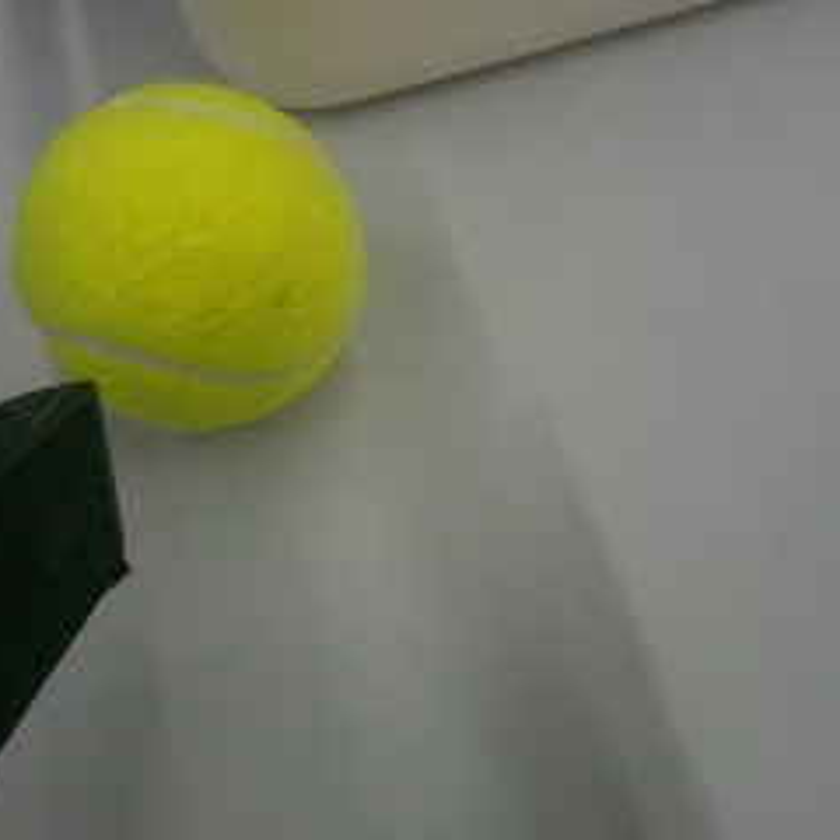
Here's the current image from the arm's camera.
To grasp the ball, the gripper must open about 2.4 inches.
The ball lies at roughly 5.0 inches from the camera.
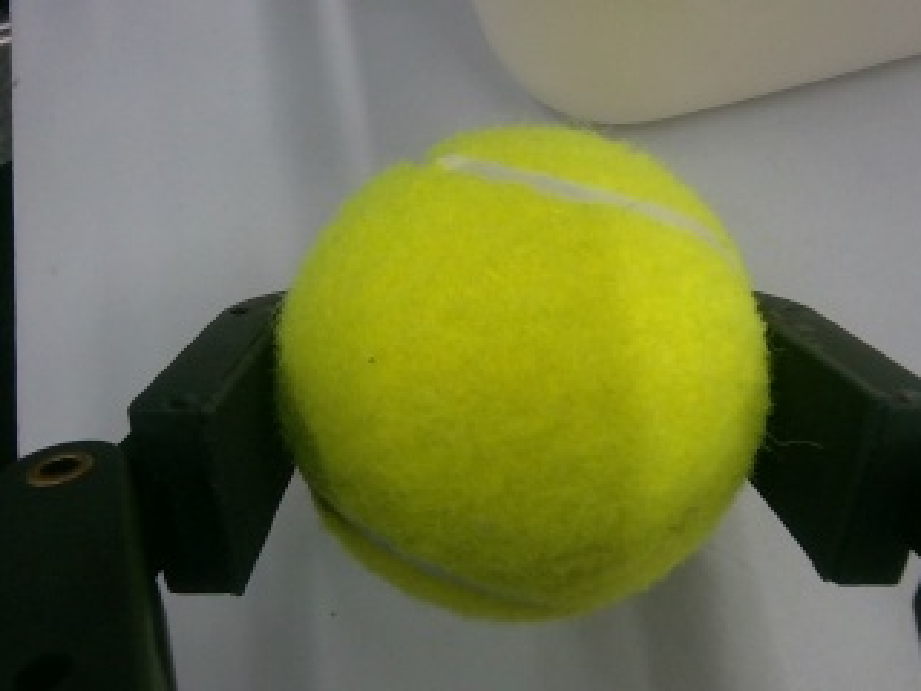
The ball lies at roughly 2.6 inches from the camera.
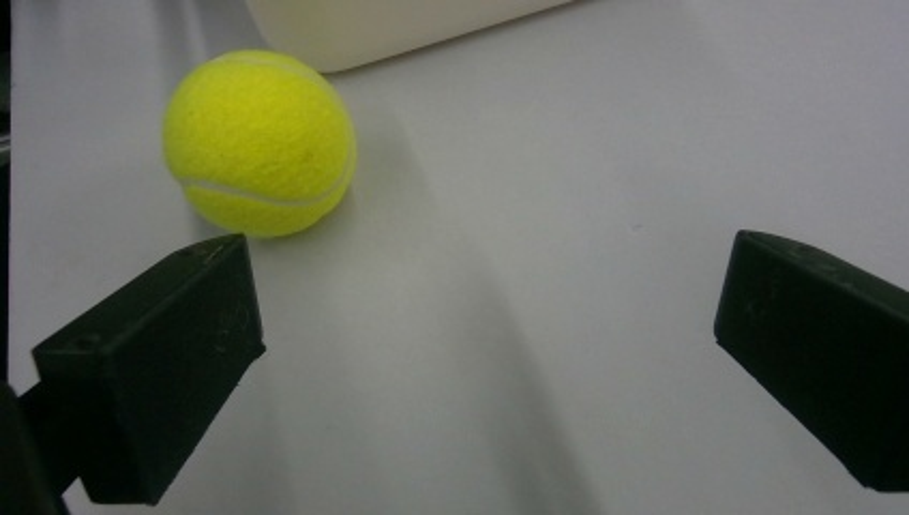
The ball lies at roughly 5.8 inches from the camera.
